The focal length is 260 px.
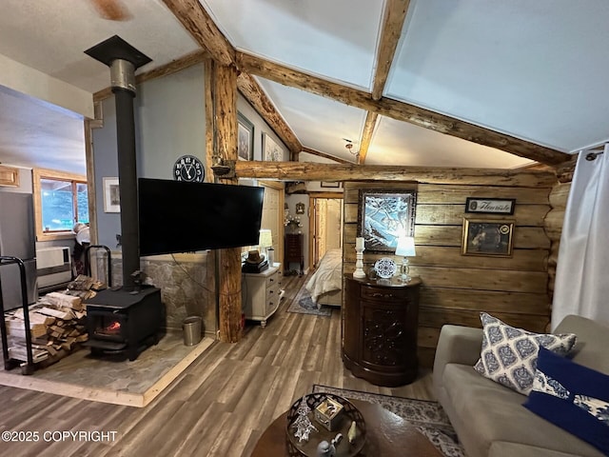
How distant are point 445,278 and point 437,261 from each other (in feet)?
0.65

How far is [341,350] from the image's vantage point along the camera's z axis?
2881 mm

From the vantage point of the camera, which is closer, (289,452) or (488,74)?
(289,452)

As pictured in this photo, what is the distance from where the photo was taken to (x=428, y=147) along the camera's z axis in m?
3.38

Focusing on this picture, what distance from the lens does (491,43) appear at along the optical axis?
57.1 inches

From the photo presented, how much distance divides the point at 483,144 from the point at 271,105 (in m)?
2.98

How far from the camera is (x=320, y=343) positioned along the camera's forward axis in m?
3.16

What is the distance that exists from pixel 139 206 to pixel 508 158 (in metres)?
3.71

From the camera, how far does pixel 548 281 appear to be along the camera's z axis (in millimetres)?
2523

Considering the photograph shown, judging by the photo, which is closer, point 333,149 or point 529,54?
point 529,54

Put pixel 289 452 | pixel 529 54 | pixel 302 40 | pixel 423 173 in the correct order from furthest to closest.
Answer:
pixel 423 173 → pixel 302 40 → pixel 529 54 → pixel 289 452

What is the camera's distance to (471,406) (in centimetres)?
152

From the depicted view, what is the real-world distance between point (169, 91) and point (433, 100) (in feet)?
9.23

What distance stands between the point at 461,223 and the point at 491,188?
0.43 metres

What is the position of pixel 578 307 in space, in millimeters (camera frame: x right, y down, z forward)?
(2183, 626, 2102)

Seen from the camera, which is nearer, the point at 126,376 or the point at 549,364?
the point at 549,364

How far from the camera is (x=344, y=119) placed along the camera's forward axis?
3512 millimetres

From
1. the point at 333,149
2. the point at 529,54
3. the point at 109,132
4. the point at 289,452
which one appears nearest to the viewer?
the point at 289,452

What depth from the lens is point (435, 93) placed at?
2.10m

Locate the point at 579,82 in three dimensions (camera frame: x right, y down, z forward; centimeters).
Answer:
(156, -83, 149)

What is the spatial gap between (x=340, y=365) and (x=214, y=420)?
1.27m

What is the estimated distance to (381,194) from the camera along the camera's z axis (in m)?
2.70

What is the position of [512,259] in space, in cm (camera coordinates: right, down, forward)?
(204, 30, 258)
